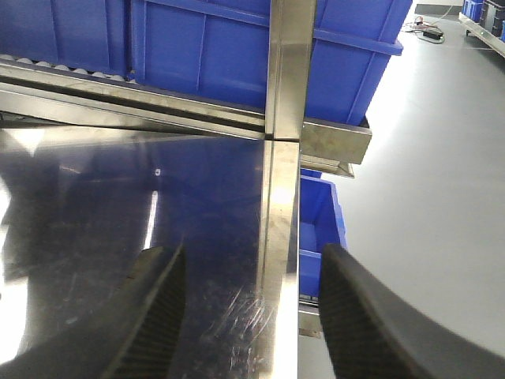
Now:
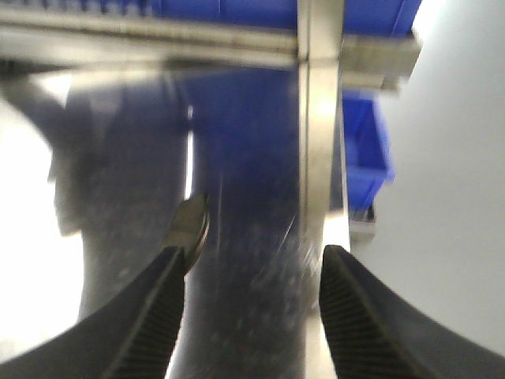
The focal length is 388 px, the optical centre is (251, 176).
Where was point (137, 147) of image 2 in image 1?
[102, 200]
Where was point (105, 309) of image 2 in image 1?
on the gripper
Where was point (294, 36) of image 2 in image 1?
[262, 116]
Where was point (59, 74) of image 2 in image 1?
[34, 129]
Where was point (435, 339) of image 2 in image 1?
on the gripper
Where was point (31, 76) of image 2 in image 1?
[4, 131]
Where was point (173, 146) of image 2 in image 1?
[139, 202]
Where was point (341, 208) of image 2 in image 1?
[294, 273]
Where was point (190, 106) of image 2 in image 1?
[159, 169]
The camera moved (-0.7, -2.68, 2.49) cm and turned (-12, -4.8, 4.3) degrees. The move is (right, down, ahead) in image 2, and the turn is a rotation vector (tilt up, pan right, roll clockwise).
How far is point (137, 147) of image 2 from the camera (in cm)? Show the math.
Same point in image 1: (102, 200)
Lens distortion: small
Corrected for the turn = (102, 200) rotated by (12, 4.8, -4.3) degrees = (137, 129)
Disparity in y = 129 − 147 = -18 px
Pixels from centre = 129 − 176 = -47 px
Depth = (focal length × move down − pixels from centre × move ahead) / disparity = (388 × (-2.68) − (-47) × 2.49) / (-18) = (-1039.84 − (-117.03)) / (-18) = -922.81 / (-18) = 51.3 cm
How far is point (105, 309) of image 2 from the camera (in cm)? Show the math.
Same point in image 1: it moves with the camera, so can't triangulate
Depth by eye ≈ 8.2 cm
